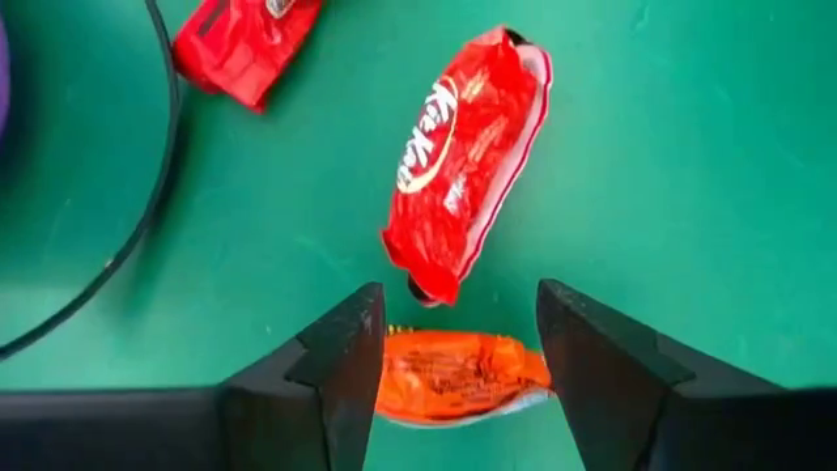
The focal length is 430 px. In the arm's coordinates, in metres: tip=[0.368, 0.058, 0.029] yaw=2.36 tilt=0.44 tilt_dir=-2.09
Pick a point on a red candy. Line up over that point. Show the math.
Red candy: pixel (464, 144)
Where the gripper would land: (458, 302)
Error right in the picture ≈ 0.001 m
Error up in the picture ≈ 0.045 m
Picture right, in the arm's axes = (cos(yaw), sin(yaw)) = (cos(2.36), sin(2.36)) = (-0.710, 0.704)
Picture up, in the arm's axes = (-sin(yaw), cos(yaw)) = (-0.704, -0.710)
Move = error right × picture right + error up × picture up = 0.001 × (-0.710, 0.704) + 0.045 × (-0.704, -0.710) = (-0.032, -0.031) m
Goal = tip + move = (0.368, 0.058) + (-0.032, -0.031) = (0.336, 0.027) m
Length of the move = √((-0.032)² + (-0.031)²) = 0.045 m
Already lined up (within 0.02 m)? 0.045 ≥ 0.02, so no
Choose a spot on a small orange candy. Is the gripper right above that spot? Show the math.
Small orange candy: pixel (458, 380)
Where the gripper would land: (458, 302)
Error right in the picture ≈ 0.000 m
Error up in the picture ≈ -0.021 m
Picture right, in the arm's axes = (cos(yaw), sin(yaw)) = (cos(2.36), sin(2.36)) = (-0.710, 0.704)
Picture up, in the arm's axes = (-sin(yaw), cos(yaw)) = (-0.704, -0.710)
Move = error right × picture right + error up × picture up = 0.000 × (-0.710, 0.704) + (-0.021) × (-0.704, -0.710) = (0.015, 0.015) m
Goal = tip + move = (0.368, 0.058) + (0.015, 0.015) = (0.383, 0.073) m
Length of the move = √(0.015² + 0.015²) = 0.021 m
Lined up (within 0.02 m)? 0.021 ≥ 0.02, so no
